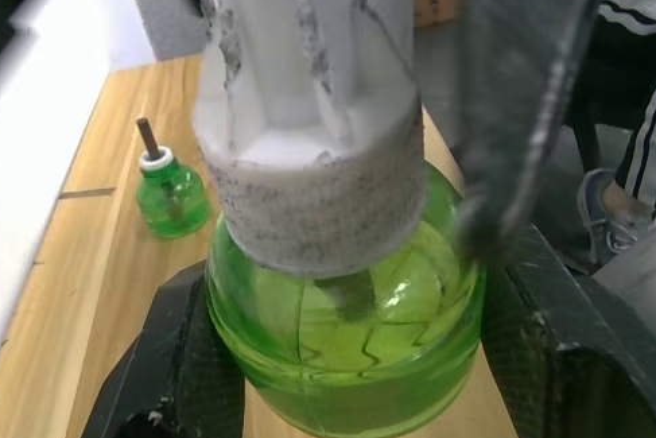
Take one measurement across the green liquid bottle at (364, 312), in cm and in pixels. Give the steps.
Physical span ~ 3.6 cm
Edge pixels: (230, 346), (482, 283)
Apparent span = sqrt((482 - 230)**2 + (346 - 283)**2) = 260 px
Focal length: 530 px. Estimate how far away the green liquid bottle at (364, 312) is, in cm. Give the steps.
Depth = focal length * physical span / apparent span = 530 * 3.6 / 260 = 7.3 cm
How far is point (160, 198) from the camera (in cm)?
34.5
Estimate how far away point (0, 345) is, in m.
0.319
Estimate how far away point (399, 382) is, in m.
0.072
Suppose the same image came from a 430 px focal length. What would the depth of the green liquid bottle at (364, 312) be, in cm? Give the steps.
Depth = focal length * physical span / apparent span = 430 * 3.6 / 260 = 6.0 cm
